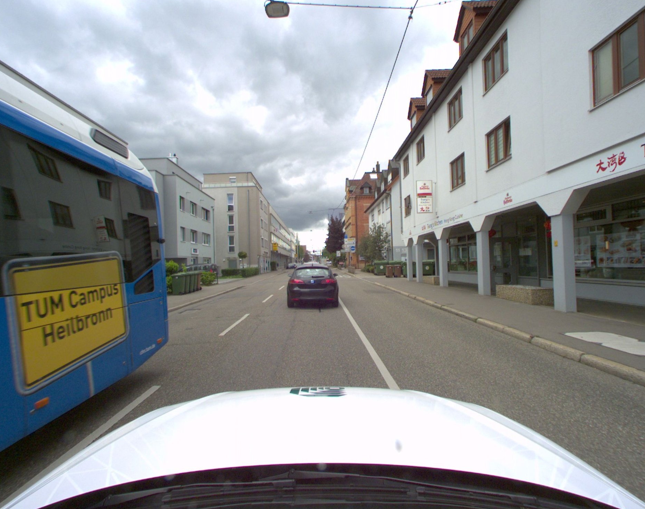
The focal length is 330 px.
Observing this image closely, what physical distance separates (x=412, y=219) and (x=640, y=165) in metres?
15.7

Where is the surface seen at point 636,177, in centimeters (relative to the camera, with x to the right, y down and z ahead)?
(676, -165, 748)

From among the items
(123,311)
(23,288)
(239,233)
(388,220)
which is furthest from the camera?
(239,233)

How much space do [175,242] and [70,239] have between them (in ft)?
6.25

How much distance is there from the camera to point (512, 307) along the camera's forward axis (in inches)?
375

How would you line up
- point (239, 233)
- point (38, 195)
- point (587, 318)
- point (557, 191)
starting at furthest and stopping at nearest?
point (239, 233)
point (557, 191)
point (587, 318)
point (38, 195)

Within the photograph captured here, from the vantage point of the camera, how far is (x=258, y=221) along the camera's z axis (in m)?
45.7

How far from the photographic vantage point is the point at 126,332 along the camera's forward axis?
3828 mm

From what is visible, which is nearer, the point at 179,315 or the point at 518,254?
the point at 179,315

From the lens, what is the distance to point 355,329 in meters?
7.42

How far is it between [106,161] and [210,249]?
118 ft

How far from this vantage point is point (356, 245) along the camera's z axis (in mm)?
45541

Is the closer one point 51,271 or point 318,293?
point 51,271

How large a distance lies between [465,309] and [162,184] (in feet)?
27.1

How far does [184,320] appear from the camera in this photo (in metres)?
5.57

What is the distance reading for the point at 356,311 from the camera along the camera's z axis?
10134 millimetres

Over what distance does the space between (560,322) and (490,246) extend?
801 cm

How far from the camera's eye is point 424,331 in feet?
23.5

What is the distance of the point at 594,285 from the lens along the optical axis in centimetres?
1077

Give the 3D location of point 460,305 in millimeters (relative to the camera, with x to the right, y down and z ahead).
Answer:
(4235, 1549, 10464)

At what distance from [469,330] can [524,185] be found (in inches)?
213

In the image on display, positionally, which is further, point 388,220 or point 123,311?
point 388,220

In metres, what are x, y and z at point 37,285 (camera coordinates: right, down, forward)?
(-2.32, 0.25, 2.64)
